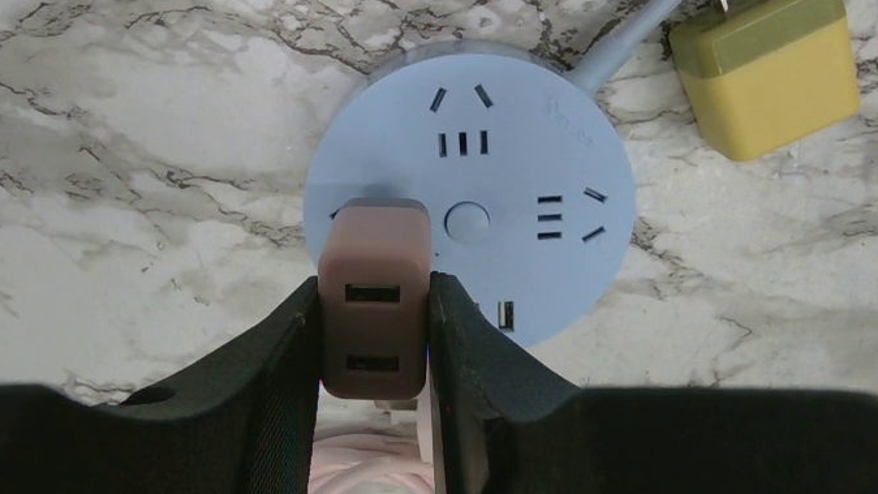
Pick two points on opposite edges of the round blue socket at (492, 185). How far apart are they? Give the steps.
Actual span ≈ 10.3 cm
Edge pixels: (333, 120), (628, 242)
Apparent span = sqrt((628 - 333)^2 + (242 - 120)^2) = 319 px
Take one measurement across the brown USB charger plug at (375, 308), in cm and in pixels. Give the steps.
Actual span ≈ 5.2 cm
Edge pixels: (375, 200), (375, 399)
Apparent span = 399 - 200 = 199 px
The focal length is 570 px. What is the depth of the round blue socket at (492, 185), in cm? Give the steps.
Distance = focal length * actual span / apparent span = 570 * 10.3 / 319 = 18.4 cm
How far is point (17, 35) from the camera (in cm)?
19.5
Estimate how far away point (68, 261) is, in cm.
23.0
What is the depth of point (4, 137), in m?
0.210
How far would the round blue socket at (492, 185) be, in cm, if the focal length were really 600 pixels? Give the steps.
Distance = focal length * actual span / apparent span = 600 * 10.3 / 319 = 19.4 cm
